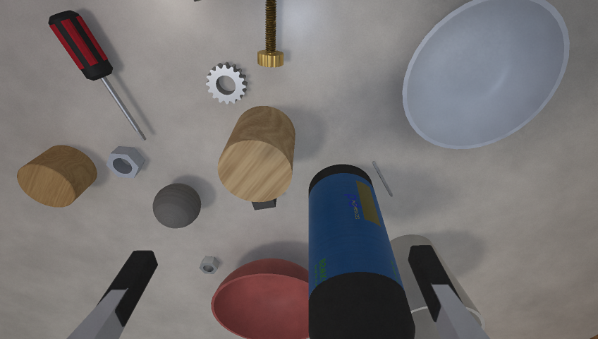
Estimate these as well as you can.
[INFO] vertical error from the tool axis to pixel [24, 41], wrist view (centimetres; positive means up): +6.8
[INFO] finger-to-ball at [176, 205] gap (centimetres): 17.2
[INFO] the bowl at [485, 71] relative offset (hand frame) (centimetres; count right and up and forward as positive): (+14.9, +4.8, +14.1)
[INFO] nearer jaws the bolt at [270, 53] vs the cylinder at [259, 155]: cylinder
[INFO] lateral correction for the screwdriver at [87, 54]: left
